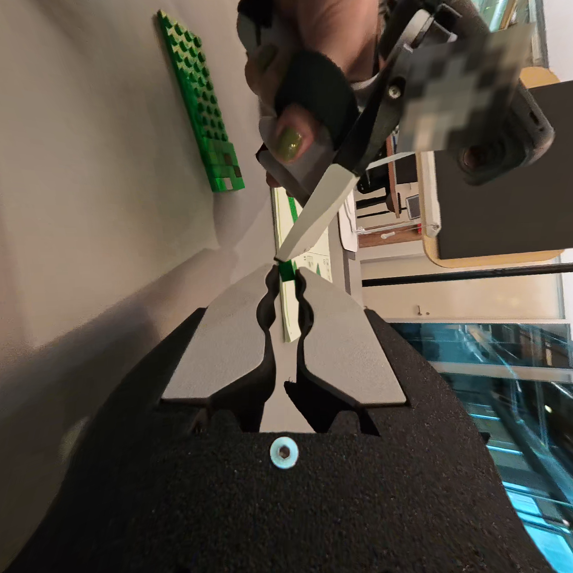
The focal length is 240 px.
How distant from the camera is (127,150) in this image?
0.116 meters

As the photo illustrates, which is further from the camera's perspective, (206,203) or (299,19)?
(206,203)

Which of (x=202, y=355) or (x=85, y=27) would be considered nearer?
(x=202, y=355)

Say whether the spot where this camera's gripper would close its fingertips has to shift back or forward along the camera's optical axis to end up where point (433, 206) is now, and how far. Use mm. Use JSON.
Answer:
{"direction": "forward", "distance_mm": 292}

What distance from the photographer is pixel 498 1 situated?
3128 mm

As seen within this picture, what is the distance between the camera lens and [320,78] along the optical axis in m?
0.106

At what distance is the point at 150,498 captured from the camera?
4.3 cm

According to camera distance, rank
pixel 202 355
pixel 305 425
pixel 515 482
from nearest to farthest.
pixel 202 355
pixel 305 425
pixel 515 482

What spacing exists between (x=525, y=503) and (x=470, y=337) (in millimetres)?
3187

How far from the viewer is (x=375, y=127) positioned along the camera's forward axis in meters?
0.108

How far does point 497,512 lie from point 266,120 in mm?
158

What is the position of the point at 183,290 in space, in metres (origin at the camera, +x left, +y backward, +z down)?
(0.059, -0.138, 0.002)

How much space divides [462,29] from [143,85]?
17.3 centimetres

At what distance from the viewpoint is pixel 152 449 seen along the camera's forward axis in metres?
0.053

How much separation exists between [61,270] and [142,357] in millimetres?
49

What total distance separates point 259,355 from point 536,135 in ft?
0.630

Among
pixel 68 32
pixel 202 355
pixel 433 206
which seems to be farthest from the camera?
pixel 433 206

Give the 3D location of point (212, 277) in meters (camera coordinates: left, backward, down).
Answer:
(0.049, -0.160, -0.006)

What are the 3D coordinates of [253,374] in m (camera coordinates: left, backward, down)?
(0.010, -0.069, 0.025)

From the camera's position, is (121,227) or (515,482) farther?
(515,482)

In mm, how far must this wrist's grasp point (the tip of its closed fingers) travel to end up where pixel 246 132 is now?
143

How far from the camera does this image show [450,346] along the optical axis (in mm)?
3449

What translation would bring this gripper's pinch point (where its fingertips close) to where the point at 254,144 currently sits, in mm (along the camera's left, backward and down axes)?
(29, -74, -119)

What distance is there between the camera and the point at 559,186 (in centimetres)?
41.6

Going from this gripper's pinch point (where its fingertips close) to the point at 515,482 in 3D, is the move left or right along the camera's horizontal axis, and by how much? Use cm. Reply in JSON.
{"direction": "right", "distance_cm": 393.7}

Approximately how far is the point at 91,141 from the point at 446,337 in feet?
13.783

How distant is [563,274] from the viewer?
282.3 cm
